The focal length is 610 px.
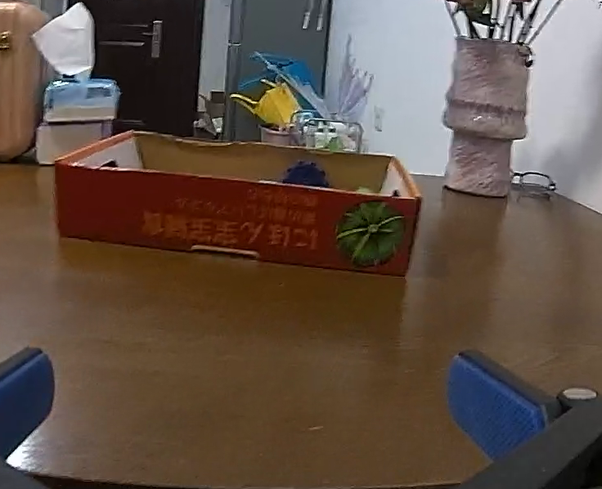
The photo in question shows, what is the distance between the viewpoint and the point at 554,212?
0.86m

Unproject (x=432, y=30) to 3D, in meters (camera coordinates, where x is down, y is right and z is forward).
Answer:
(-0.639, 0.405, 1.734)

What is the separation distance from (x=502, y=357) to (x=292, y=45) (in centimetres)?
313.7

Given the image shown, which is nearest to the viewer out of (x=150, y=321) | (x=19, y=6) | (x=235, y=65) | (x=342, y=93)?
(x=150, y=321)

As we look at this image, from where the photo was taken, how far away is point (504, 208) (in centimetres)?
84.0

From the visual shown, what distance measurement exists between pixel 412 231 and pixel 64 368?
30.9 cm

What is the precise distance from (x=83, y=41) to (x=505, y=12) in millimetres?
628

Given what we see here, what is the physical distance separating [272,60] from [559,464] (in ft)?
10.39

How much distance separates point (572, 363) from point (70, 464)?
1.059 ft

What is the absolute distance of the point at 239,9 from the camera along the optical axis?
3.20 meters

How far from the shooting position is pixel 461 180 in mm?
917

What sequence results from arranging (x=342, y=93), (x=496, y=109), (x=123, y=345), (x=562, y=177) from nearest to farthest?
(x=123, y=345) → (x=496, y=109) → (x=562, y=177) → (x=342, y=93)

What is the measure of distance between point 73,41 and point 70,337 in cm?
61.2

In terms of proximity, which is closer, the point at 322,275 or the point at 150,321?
the point at 150,321

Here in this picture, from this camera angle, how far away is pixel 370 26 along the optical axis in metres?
2.42

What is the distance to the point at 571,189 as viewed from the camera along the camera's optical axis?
98.7 cm

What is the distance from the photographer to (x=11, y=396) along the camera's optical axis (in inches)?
4.05

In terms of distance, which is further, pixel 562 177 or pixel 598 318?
pixel 562 177

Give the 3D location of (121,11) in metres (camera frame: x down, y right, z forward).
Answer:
(-1.942, -1.479, 4.655)

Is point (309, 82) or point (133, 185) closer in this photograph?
point (133, 185)

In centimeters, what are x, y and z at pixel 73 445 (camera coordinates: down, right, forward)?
(9.5, -10.4, 25.8)

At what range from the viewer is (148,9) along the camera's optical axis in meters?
4.69

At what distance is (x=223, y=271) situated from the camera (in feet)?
1.62
